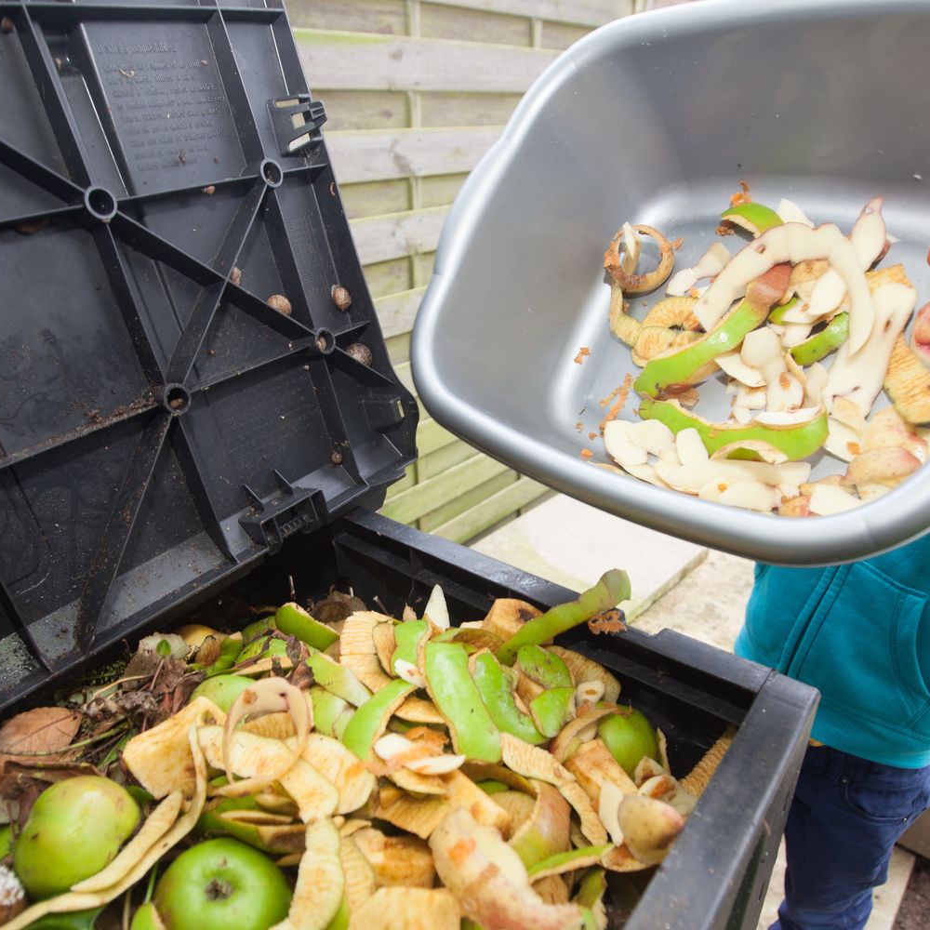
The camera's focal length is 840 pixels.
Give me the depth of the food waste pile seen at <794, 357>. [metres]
0.457 m
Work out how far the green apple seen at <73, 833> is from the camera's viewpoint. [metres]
0.432 m
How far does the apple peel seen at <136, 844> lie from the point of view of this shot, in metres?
0.441 m
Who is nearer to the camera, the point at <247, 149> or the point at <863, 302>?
The point at <863, 302>
